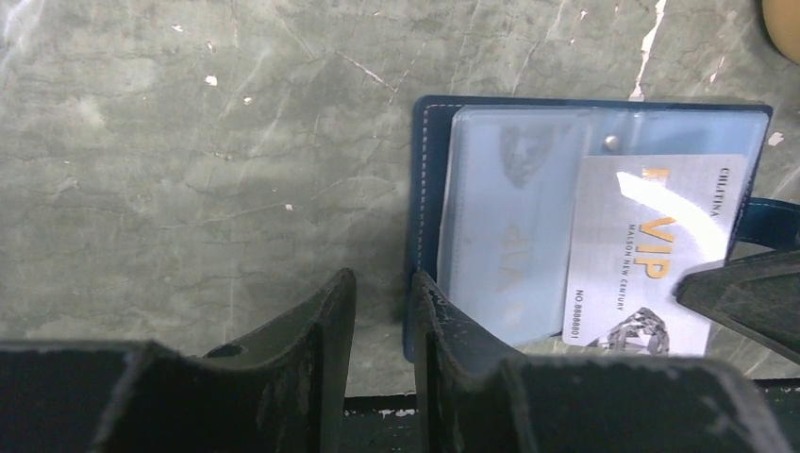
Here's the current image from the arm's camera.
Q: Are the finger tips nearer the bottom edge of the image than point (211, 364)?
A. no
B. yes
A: A
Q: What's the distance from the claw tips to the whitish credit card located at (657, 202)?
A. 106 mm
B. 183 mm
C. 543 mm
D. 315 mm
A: A
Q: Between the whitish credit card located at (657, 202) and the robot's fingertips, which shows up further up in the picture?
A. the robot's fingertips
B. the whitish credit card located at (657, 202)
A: B
